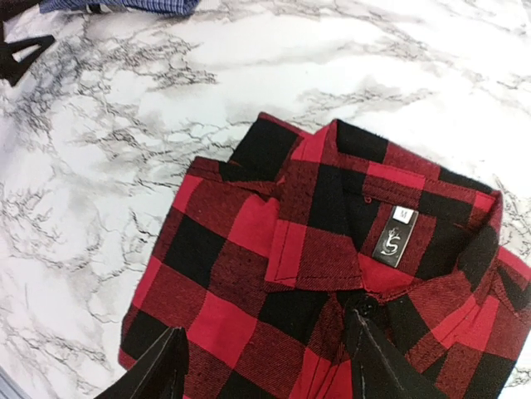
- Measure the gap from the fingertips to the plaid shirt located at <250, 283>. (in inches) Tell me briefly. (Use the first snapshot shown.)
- 2.9 inches in a straight line.
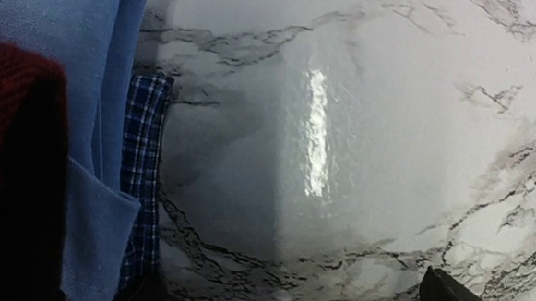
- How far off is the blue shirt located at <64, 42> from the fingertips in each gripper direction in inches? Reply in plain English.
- To get to the blue shirt located at <64, 42>: 2.3 inches to the left, 3.2 inches up and 0.1 inches forward.
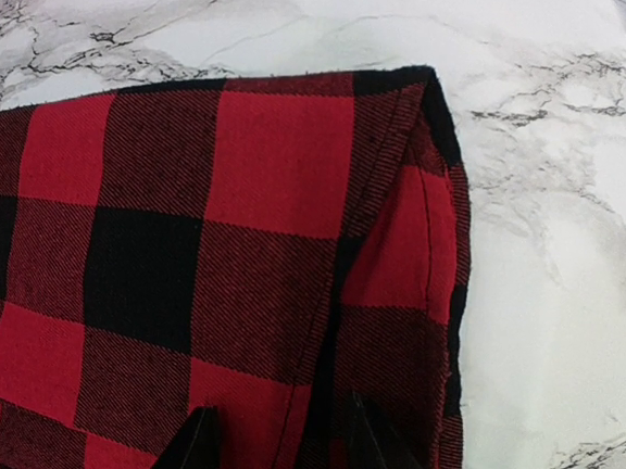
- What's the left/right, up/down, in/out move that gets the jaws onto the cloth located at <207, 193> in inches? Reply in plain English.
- 0.8 inches to the left, 2.0 inches up and 1.5 inches forward, gripper frame.
